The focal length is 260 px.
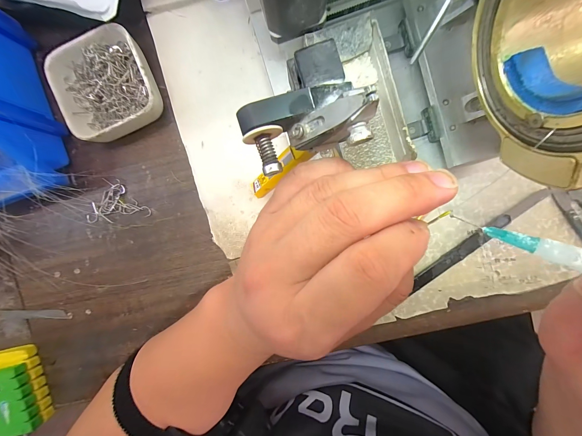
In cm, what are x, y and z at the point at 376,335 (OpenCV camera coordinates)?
(8.2, 11.3, 25.2)

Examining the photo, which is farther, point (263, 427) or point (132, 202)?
point (132, 202)

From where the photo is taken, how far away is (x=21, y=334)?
281 millimetres

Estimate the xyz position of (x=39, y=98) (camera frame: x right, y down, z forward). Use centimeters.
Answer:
(-23.5, -11.2, 24.4)

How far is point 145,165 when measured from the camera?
25.9cm

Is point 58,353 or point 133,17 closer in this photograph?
point 133,17

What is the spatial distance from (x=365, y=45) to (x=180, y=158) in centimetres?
18.7

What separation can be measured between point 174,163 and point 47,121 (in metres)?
0.118

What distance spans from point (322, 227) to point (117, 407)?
0.223m

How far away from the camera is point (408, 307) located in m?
0.248

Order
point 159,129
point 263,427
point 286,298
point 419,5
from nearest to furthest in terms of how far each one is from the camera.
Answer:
point 286,298, point 419,5, point 263,427, point 159,129

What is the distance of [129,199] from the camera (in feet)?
0.853

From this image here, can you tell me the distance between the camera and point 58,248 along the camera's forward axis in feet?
0.875

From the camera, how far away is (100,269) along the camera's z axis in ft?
0.889

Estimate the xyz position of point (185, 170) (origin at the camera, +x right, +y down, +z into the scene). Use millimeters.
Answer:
(-102, -46, 253)

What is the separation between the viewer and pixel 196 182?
251mm

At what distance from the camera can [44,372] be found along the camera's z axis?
0.905ft

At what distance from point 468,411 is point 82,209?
0.454m

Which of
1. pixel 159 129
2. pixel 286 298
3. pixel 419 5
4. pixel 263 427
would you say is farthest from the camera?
pixel 159 129

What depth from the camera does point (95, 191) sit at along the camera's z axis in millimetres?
260

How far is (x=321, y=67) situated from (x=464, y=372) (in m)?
0.358

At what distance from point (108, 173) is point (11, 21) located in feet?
0.492

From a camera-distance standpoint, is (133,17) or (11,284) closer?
(133,17)
